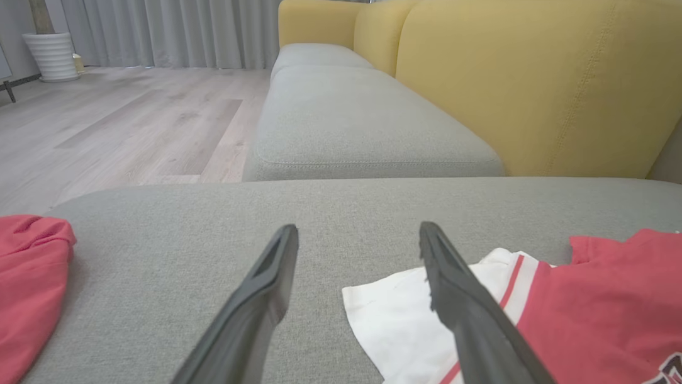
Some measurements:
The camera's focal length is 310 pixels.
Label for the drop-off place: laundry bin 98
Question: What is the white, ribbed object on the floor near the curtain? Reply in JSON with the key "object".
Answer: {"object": "plant pot"}

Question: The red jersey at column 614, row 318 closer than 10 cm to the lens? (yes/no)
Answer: No.

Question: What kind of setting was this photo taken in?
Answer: It shows an indoor room with a sofa, a wood-look floor and a curtain in the background.

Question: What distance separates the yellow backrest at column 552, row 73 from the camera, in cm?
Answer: 58.6 cm.

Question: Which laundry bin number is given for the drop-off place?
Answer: The drop-off place is laundry bin 98.

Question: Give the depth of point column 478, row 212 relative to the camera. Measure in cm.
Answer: 36.1 cm.

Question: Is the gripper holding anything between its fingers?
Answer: No, nothing is held

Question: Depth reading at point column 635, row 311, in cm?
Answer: 18.2 cm.

